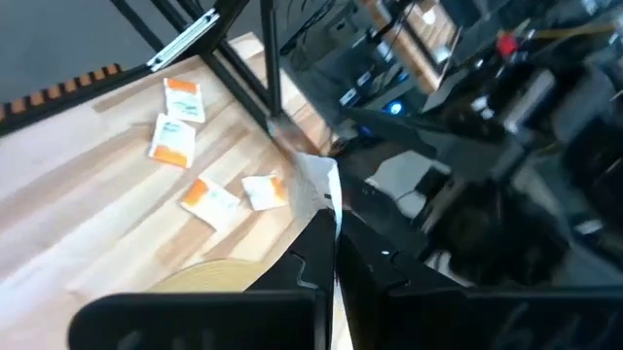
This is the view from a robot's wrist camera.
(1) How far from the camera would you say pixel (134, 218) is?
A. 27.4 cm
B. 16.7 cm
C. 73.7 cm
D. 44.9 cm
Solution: D
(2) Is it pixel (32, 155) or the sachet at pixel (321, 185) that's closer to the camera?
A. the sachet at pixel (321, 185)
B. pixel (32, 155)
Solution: A
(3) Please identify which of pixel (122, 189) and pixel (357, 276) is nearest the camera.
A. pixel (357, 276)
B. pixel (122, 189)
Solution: A
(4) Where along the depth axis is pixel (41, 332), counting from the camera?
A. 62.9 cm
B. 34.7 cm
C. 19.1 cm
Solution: B
